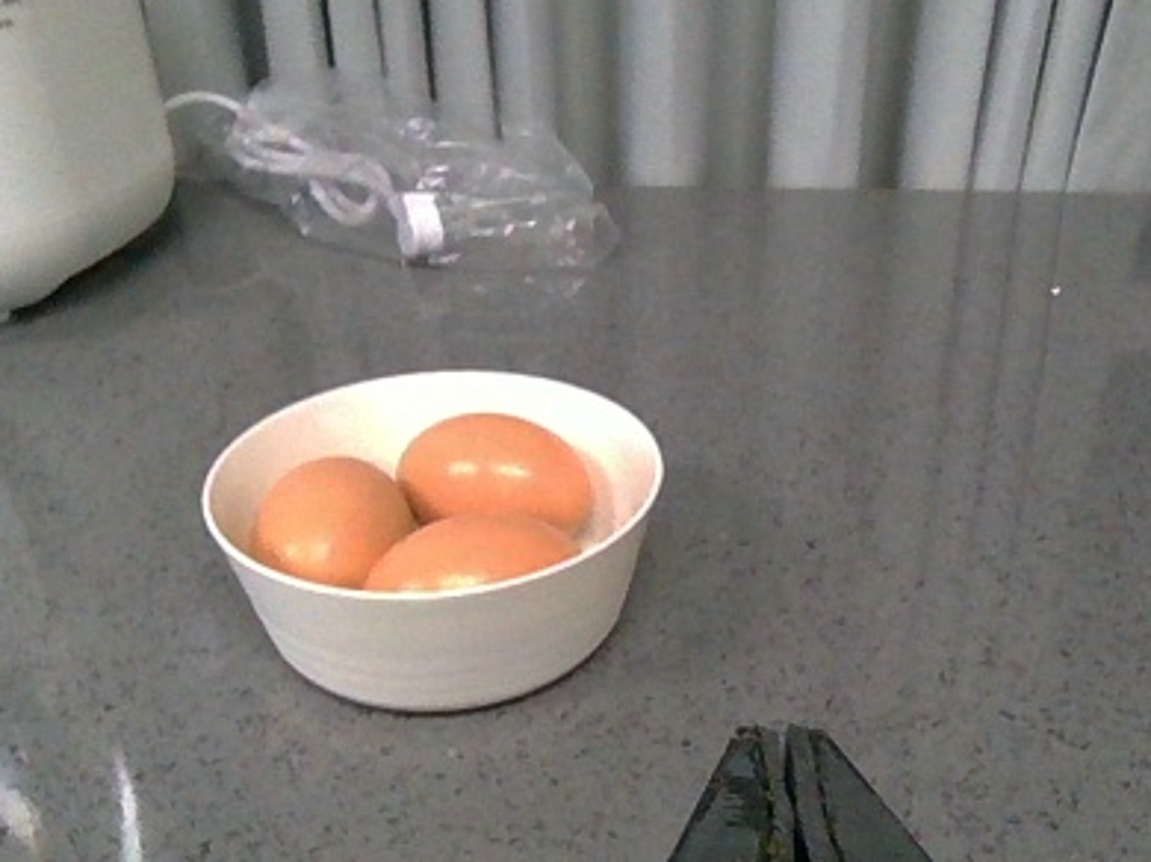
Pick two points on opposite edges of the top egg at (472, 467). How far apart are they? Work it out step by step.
Real span: about 5.7 cm
Endpoints: (400, 460), (597, 481)
Span in pixels = sqrt((597 - 400)^2 + (481 - 460)^2) = 198 px
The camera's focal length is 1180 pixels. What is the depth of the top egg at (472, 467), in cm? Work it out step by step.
Distance = focal length * real span / span in pixels = 1180 * 5.7 / 198 = 34.0 cm
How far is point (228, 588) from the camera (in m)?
0.345
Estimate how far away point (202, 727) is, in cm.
29.3
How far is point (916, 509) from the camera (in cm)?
39.2
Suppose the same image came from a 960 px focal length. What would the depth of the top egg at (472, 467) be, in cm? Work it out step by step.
Distance = focal length * real span / span in pixels = 960 * 5.7 / 198 = 27.6 cm
